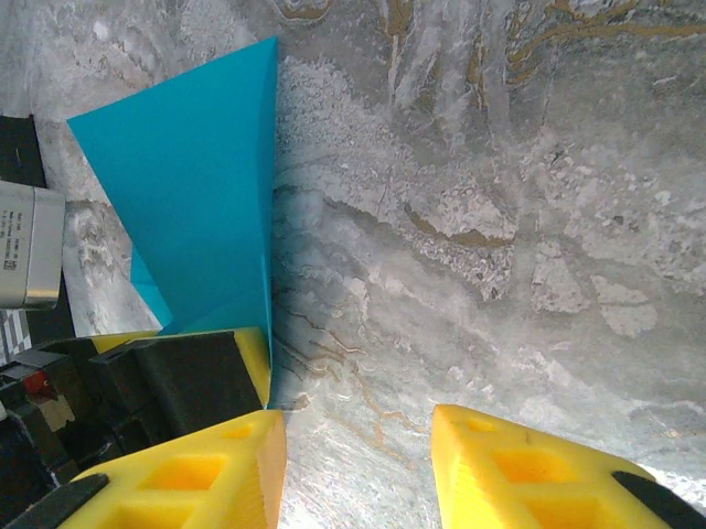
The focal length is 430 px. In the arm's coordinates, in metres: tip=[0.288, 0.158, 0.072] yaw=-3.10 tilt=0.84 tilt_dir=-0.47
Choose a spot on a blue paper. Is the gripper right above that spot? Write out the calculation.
Blue paper: at (216, 143)
Going straight down, the gripper lands at: (487, 366)
Error right in the picture ≈ -0.135 m
Error up in the picture ≈ 0.089 m
Picture right, in the arm's axes = (cos(yaw), sin(yaw)) = (cos(-3.10), sin(-3.10)) = (-0.999, -0.042)
Picture up, in the arm's axes = (-sin(yaw), cos(yaw)) = (0.042, -0.999)
Move = error right × picture right + error up × picture up = -0.135 × (-0.999, -0.042) + 0.089 × (0.042, -0.999) = (0.139, -0.083) m
Goal = tip + move = (0.288, 0.158) + (0.139, -0.083) = (0.427, 0.075) m
Length of the move = √(0.139² + (-0.083)²) = 0.162 m
Lined up (within 0.02 m)? 0.162 ≥ 0.02, so no
